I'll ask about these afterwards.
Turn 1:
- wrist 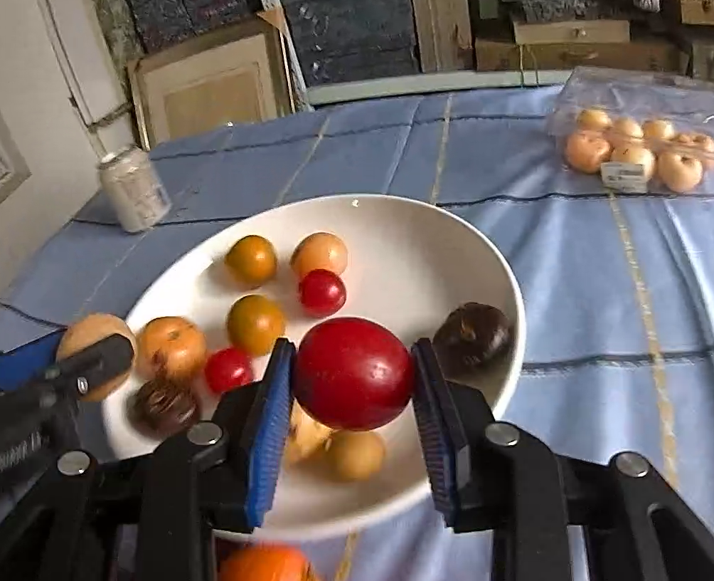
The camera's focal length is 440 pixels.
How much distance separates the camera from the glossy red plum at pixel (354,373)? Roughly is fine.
11 cm
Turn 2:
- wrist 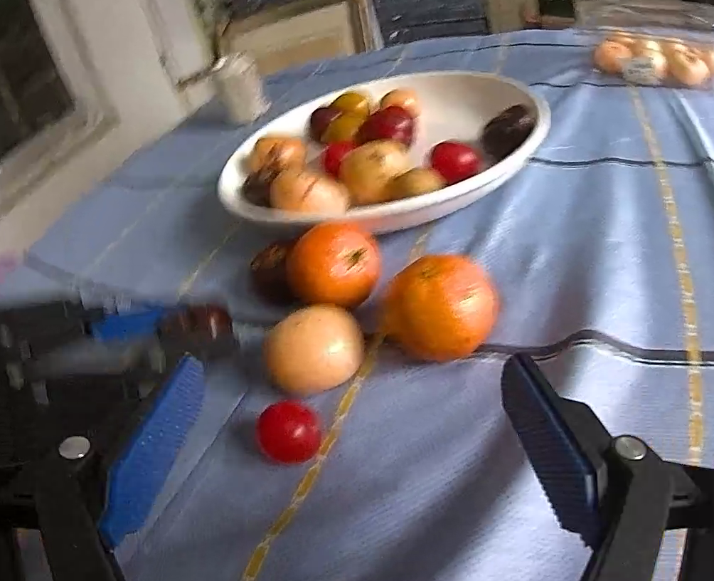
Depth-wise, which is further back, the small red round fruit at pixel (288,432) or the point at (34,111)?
The point at (34,111)
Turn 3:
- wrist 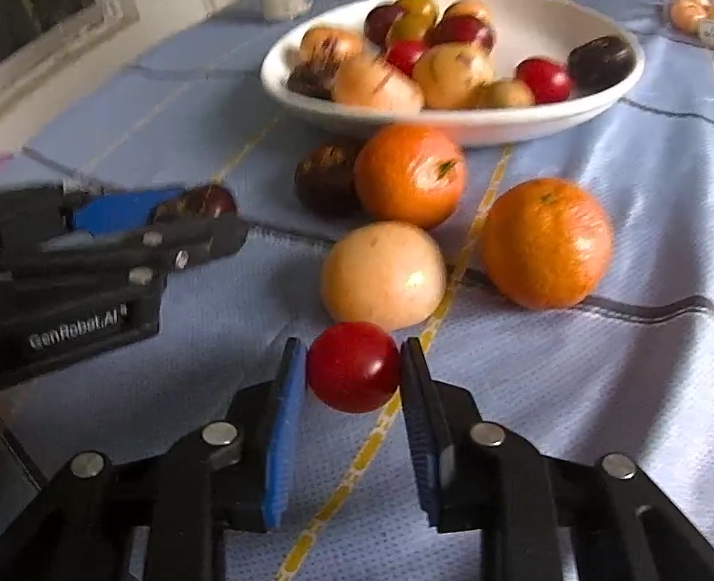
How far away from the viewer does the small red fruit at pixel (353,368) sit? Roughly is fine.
11 cm
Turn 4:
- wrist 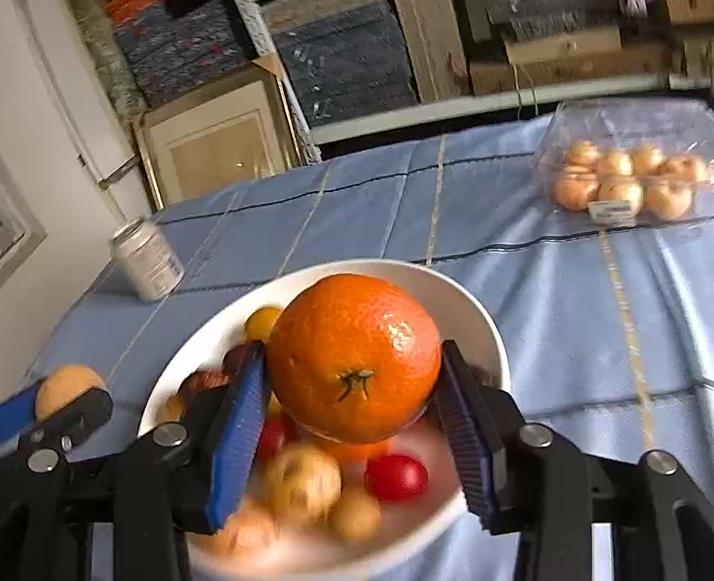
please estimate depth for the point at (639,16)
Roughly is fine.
84 cm
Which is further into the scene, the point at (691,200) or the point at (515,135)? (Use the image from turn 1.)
The point at (515,135)
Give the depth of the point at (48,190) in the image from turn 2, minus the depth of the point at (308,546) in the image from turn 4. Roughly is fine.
88 cm
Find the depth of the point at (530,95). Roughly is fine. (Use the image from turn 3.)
19 cm
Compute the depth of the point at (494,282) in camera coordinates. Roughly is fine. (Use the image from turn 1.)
24 cm
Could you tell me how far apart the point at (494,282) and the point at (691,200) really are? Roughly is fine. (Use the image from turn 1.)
22 cm
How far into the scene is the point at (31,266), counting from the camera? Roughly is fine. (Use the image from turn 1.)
45 cm
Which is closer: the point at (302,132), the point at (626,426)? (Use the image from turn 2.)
The point at (626,426)
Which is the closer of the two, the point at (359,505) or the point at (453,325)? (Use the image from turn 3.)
The point at (359,505)
